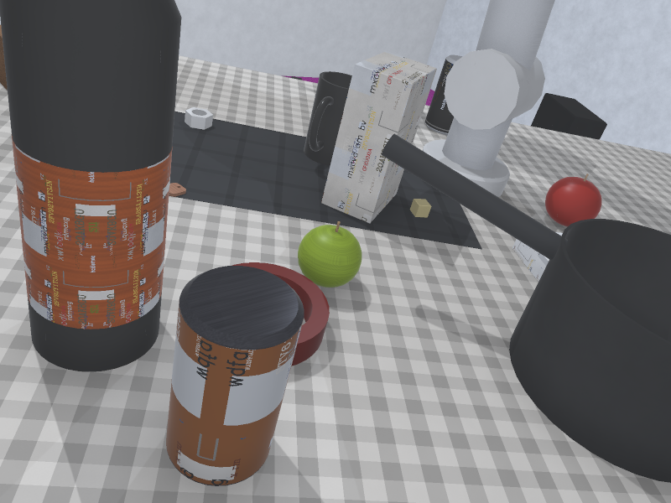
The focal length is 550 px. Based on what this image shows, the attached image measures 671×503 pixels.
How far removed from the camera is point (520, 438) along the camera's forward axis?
42.0 cm

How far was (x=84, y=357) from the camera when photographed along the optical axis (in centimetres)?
37.3

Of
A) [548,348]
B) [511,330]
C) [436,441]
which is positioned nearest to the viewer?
[436,441]

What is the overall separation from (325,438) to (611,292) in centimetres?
34.6

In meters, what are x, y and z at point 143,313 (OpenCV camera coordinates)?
(-0.132, 0.042, 0.380)

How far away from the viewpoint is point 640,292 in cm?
54.8

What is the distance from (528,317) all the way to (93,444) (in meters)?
0.350

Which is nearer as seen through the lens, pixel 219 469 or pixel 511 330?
pixel 219 469

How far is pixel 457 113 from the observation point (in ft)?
2.382

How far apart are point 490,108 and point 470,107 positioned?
2.6cm

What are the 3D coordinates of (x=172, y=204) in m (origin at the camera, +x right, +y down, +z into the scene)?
(-0.172, -0.050, 0.582)

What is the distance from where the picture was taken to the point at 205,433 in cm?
30.3

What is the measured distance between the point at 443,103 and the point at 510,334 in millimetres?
530

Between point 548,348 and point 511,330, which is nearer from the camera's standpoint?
point 548,348

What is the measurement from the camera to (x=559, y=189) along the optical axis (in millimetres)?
736

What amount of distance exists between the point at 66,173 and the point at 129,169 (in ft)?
0.105

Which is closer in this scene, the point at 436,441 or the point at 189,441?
the point at 189,441

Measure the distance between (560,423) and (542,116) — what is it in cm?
172.5

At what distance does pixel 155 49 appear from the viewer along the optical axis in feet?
0.928

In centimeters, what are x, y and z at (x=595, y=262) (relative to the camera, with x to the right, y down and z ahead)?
(25.4, 1.1, 53.9)

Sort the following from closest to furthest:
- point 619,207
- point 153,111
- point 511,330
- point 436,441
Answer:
point 153,111
point 436,441
point 511,330
point 619,207

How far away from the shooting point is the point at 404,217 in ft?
2.216

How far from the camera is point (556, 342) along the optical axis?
431 millimetres
